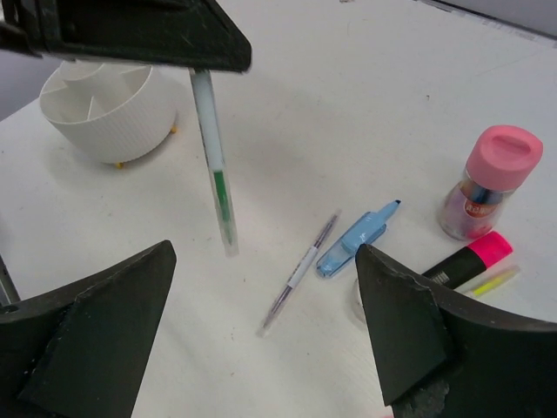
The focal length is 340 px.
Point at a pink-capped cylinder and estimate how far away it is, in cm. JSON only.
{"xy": [506, 154], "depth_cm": 23.7}
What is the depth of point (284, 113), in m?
0.465
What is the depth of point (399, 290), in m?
0.100
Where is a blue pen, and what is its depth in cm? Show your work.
Location: (370, 226)
Opposite edges: (318, 273), (399, 200)
Apparent size = √((399 - 318)² + (273 - 200)²) = 109 px
True size ≈ 11.7 cm
Distance = focal length · true size / apparent size = 340 · 11.7 / 109 = 36.5 cm
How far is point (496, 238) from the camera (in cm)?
31.7
